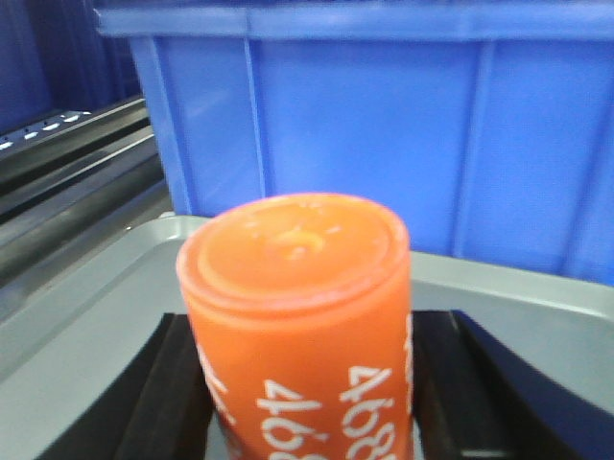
camera depth of the spot at (105, 19): 0.298 m.
the spot at (72, 120) depth estimate: 0.609 m.
the spot at (250, 290) vs the spot at (45, 253) nearer: The spot at (250, 290).
the spot at (119, 73) minus the spot at (409, 193) depth: 0.395 m.
straight-line distance the spot at (512, 31) to the spot at (45, 253): 0.348 m.
